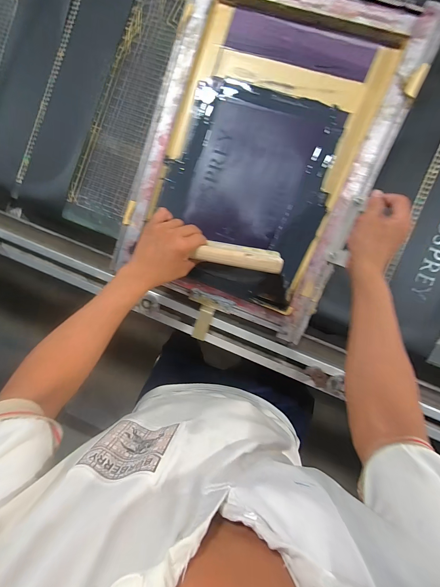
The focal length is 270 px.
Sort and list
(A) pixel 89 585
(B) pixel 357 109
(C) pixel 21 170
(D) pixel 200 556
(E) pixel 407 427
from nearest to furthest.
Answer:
(A) pixel 89 585 < (D) pixel 200 556 < (E) pixel 407 427 < (B) pixel 357 109 < (C) pixel 21 170

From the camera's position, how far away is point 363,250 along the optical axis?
1.406 feet

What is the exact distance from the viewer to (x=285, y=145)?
508 mm

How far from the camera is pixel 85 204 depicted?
575 mm

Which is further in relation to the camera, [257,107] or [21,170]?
[21,170]

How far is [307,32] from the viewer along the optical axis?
1.496ft

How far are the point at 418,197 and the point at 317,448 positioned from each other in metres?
0.60

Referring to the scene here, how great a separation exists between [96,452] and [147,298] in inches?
11.85

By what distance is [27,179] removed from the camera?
586mm

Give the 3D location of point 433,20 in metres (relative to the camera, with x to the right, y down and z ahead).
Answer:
(0.314, -0.407, 0.422)

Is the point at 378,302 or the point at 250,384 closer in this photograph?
the point at 378,302

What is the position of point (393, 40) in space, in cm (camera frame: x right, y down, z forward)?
(26.8, -39.8, 44.0)

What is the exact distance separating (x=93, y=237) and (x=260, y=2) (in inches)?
24.26

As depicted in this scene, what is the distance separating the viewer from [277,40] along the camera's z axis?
0.46m

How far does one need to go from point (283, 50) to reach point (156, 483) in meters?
0.66

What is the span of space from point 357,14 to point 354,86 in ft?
0.33

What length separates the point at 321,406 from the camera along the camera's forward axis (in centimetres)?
74.6

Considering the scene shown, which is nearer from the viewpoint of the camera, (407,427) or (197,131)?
(407,427)

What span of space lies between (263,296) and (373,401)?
0.25 metres

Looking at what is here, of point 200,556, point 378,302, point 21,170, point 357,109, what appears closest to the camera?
point 200,556

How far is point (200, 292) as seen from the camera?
53.9 cm

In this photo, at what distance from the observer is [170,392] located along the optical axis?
0.56 m

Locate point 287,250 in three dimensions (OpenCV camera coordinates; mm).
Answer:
(124, -86, 536)
